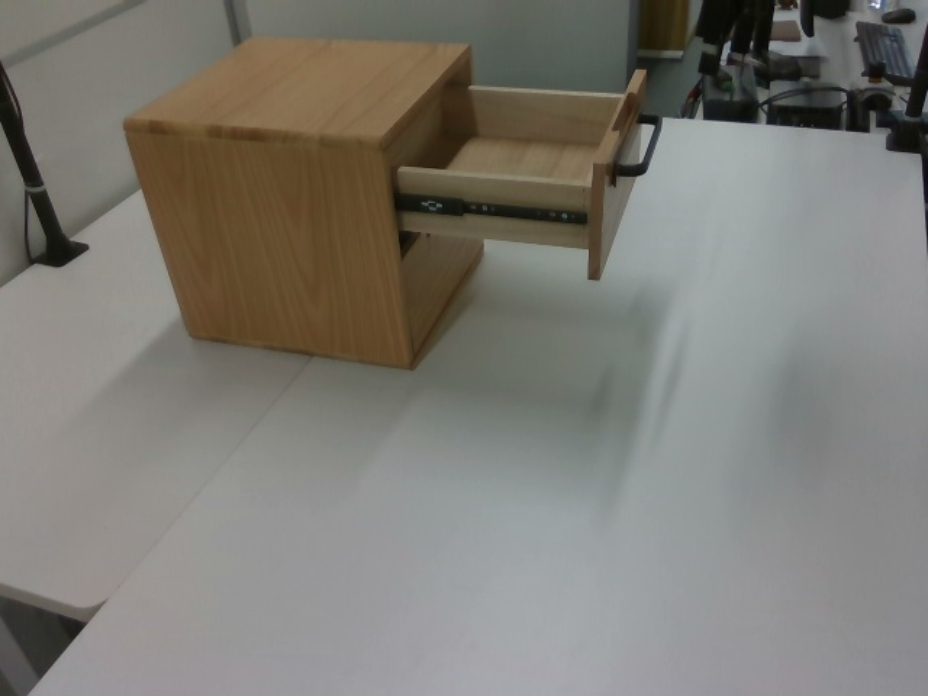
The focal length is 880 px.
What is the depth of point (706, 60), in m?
0.99
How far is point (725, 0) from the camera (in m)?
0.93
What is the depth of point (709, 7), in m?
0.94
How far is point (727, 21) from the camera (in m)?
0.97
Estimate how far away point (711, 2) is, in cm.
94.4
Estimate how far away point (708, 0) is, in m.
0.94
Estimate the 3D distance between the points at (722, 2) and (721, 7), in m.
0.006
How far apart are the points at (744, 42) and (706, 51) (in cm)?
10.1
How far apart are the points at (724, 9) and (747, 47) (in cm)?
13.4
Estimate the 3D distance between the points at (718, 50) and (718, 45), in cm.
0.5
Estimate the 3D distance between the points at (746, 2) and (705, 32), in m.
0.06
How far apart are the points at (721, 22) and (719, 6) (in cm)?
1.6
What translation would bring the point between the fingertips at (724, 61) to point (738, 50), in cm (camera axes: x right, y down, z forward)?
2.5, -2.3, 2.7
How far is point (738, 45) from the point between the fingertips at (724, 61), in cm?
4.4
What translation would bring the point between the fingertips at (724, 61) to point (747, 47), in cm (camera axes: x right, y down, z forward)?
3.3, -2.3, 1.9
